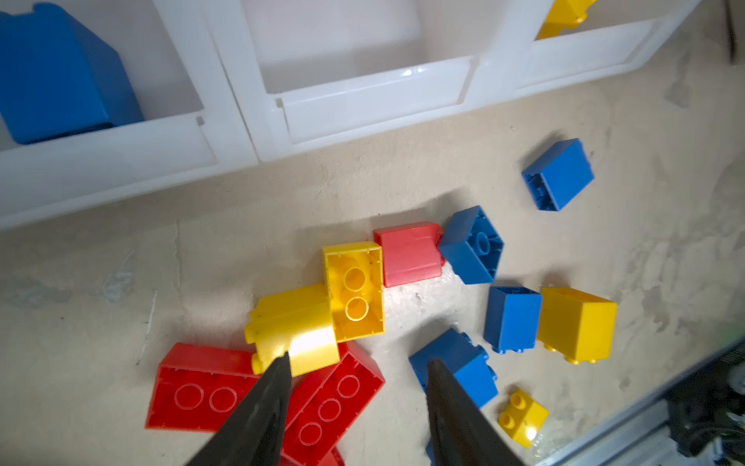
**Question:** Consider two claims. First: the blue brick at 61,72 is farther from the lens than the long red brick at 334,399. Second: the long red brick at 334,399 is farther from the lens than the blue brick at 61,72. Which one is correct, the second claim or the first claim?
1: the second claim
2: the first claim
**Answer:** 1

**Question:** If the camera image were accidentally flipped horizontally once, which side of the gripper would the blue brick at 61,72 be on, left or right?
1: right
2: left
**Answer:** 1

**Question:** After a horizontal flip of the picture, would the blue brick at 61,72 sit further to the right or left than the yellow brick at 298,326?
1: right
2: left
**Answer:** 1

